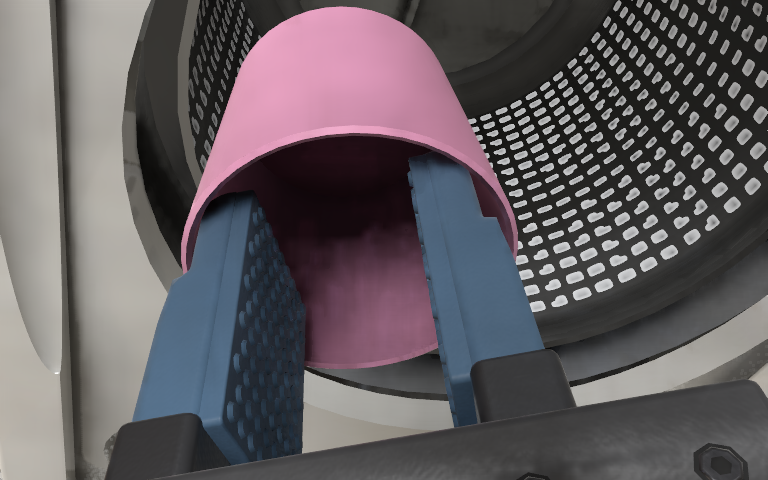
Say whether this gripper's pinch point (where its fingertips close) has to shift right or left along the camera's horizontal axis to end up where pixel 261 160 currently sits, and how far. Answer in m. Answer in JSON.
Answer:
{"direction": "left", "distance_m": 0.029}

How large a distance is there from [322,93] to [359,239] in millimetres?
68

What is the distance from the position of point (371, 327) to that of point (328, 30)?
0.236 ft

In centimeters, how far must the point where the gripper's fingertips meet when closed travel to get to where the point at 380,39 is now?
4.6

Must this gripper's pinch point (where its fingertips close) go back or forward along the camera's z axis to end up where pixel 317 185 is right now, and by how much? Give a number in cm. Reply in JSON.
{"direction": "forward", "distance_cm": 5.3}

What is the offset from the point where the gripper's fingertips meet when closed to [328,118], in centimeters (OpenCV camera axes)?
(-0.3, -2.1, -2.7)

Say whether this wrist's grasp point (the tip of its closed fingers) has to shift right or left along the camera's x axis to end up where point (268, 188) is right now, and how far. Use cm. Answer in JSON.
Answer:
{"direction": "left", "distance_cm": 2.6}

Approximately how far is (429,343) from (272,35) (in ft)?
0.274

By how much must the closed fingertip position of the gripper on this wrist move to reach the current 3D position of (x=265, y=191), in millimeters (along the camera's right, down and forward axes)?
(-26, -14, 41)

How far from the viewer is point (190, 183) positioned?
0.366 meters

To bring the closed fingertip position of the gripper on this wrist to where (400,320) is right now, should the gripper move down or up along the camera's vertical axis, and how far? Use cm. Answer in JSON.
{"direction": "down", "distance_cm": 2.0}

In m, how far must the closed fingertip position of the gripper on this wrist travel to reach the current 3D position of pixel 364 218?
0.050

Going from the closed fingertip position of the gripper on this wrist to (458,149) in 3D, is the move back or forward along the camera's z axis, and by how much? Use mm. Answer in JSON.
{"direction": "back", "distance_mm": 23}

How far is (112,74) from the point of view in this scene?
9.14 inches

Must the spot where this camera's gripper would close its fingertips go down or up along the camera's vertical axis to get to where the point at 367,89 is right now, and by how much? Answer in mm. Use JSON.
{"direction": "up", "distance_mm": 28}

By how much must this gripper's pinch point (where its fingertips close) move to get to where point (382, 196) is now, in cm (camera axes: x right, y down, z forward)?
(0.7, -1.3, 5.4)

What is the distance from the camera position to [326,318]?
0.154 m

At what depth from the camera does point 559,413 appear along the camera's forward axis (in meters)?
0.065

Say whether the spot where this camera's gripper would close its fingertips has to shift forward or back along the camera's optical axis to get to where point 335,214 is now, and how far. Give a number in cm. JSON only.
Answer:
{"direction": "forward", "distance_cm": 5.1}

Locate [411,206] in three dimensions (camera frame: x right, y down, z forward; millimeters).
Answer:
(8, -10, 175)
